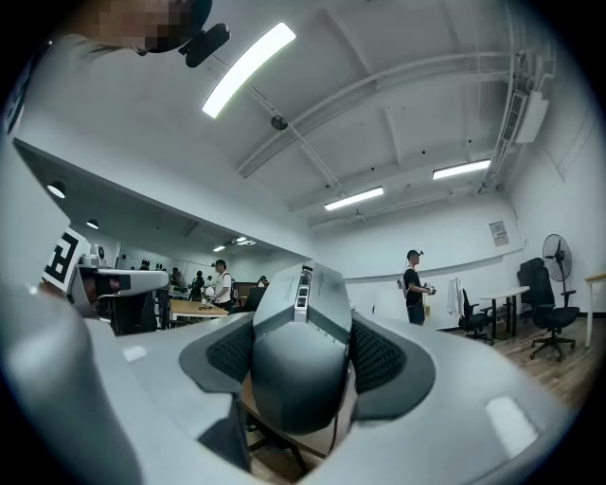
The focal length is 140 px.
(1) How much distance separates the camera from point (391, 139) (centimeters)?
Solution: Roughly 204.5cm
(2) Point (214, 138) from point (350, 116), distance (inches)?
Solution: Roughly 96.4in
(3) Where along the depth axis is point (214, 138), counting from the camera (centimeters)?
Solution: Roughly 212.4cm
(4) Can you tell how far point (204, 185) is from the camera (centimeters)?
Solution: Roughly 218.4cm
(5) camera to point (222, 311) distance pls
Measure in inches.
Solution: Roughly 76.5in
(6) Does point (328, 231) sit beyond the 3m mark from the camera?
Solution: Yes
